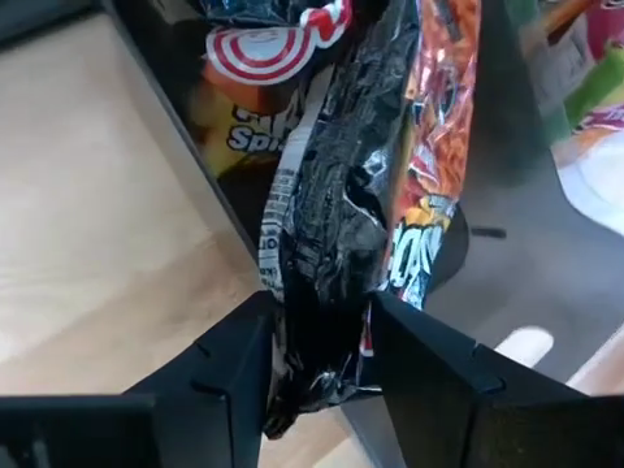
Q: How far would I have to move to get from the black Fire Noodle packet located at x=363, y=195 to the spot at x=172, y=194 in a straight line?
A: around 9.5 cm
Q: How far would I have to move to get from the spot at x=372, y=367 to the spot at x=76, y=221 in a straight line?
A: around 12.2 cm
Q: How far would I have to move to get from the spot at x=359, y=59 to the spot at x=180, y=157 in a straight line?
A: around 8.8 cm
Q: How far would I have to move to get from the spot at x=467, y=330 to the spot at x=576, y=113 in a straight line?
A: around 12.8 cm
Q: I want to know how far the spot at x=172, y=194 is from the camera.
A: around 17.0 cm
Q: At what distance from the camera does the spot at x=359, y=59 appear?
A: around 11.6 cm
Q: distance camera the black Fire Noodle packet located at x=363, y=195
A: around 10.7 cm
